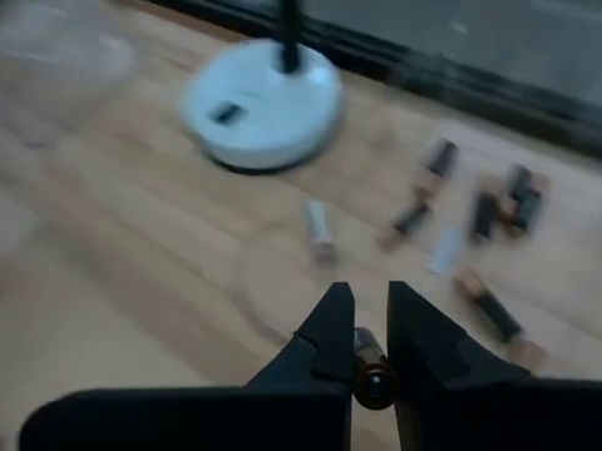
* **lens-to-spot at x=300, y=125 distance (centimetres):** 30.3
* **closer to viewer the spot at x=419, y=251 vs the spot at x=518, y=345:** spot at x=518, y=345
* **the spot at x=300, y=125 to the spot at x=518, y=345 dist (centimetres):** 20.5
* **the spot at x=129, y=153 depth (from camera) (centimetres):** 35.2
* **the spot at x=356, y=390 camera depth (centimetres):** 8.2
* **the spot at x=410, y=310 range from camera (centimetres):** 8.3
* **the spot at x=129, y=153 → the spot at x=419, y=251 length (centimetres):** 25.1
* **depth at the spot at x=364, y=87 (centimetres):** 35.5
